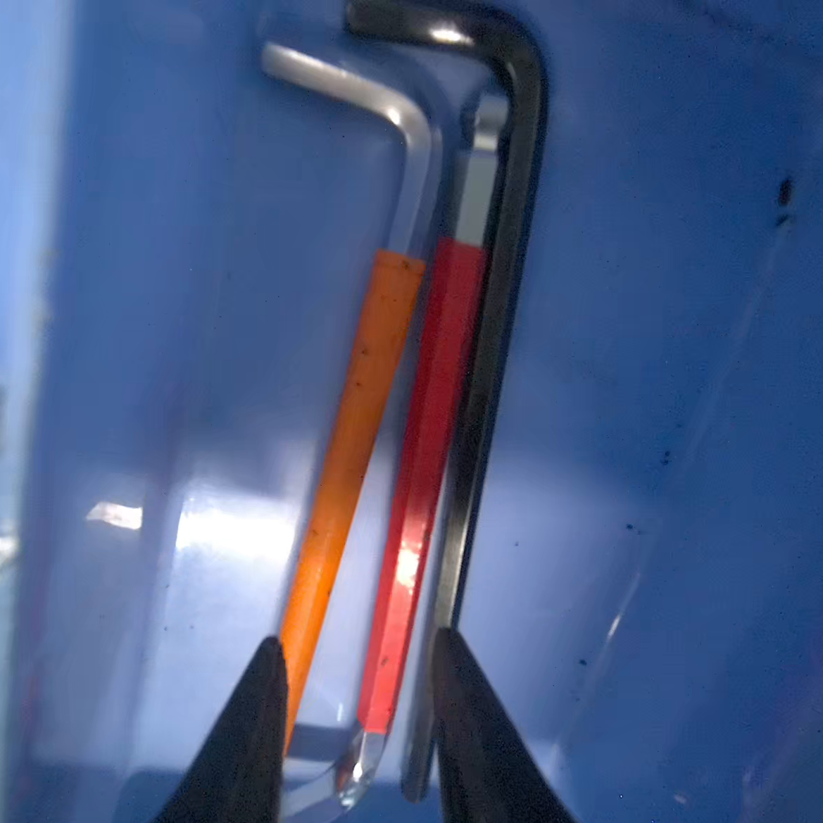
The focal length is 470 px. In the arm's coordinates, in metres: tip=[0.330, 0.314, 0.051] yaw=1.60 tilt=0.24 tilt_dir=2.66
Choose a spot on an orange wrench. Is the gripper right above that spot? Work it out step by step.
Orange wrench: at (351, 454)
Going straight down, the gripper lands at: (328, 578)
Error right in the image ≈ 0.006 m
Error up in the image ≈ 0.032 m
Image right, in the arm's axes = (cos(yaw), sin(yaw)) = (cos(1.60), sin(1.60)) = (-0.029, 1.000)
Image up, in the arm's axes = (-sin(yaw), cos(yaw)) = (-1.000, -0.029)
Move = error right · image right + error up · image up = 0.006 · (-0.029, 1.000) + 0.032 · (-1.000, -0.029) = (-0.032, 0.005) m
Goal = tip + move = (0.330, 0.314) + (-0.032, 0.005) = (0.298, 0.319) m
Length of the move = √((-0.032)² + 0.005²) = 0.032 m
Lined up (within 0.02 m)? 0.032 ≥ 0.02, so no
